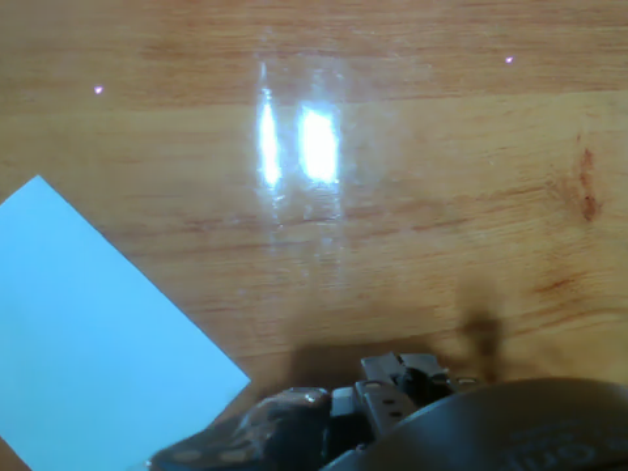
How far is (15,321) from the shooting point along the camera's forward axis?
1.372 feet

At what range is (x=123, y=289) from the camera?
42.2 cm

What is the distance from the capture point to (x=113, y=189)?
42.6cm

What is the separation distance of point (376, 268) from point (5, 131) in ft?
0.938

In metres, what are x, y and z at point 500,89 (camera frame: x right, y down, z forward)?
(0.133, -0.104, 0.429)

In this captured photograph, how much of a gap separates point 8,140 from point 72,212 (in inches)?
2.79

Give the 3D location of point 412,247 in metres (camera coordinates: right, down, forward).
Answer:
(0.071, 0.009, 0.429)

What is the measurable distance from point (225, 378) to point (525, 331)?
218 millimetres

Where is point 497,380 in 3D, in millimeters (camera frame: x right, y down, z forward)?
(132, 104, 429)

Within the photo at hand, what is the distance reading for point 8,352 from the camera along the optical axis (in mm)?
418

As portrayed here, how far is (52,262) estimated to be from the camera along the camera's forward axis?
0.420 metres

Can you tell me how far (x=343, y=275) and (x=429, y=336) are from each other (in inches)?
3.00

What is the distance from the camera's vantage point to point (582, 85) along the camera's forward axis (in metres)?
0.431

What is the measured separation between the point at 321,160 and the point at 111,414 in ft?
0.776

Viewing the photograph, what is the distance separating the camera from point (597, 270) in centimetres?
43.1

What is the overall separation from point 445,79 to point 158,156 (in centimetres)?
21.3

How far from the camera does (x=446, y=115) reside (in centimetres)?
42.9

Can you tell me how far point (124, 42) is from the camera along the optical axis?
1.397ft
